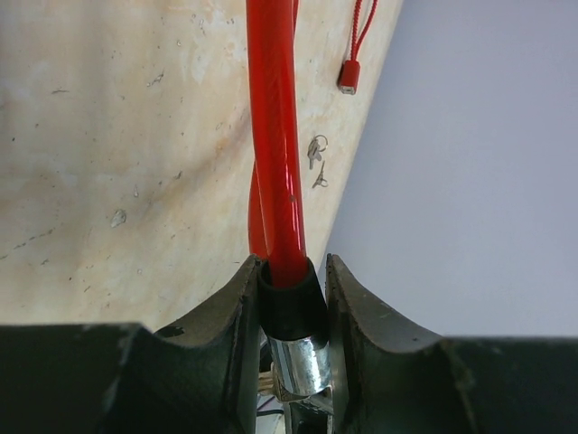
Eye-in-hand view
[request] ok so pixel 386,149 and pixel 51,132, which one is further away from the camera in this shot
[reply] Pixel 386,149
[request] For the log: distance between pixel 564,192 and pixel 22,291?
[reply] Around 31 inches
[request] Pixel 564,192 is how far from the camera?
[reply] Around 25 inches
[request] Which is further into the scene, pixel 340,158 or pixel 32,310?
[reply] Pixel 340,158
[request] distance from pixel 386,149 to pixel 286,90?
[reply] Around 26 inches
